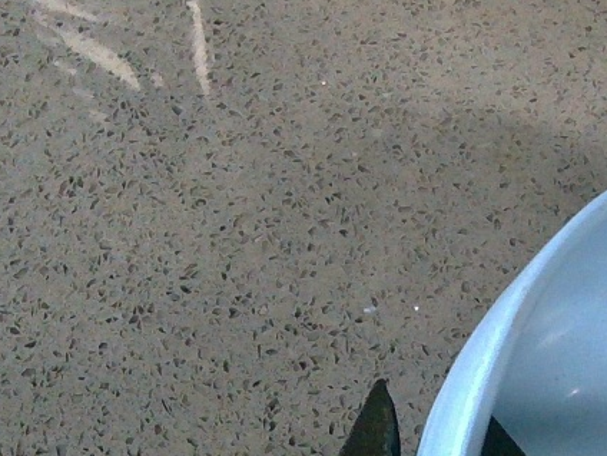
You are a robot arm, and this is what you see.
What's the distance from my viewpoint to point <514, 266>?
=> 0.16 m
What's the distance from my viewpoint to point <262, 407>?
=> 0.15 m
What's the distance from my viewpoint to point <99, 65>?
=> 0.19 m
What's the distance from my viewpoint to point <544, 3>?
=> 0.20 m
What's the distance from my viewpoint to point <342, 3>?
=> 0.20 m
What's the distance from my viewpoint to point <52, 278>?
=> 0.16 m
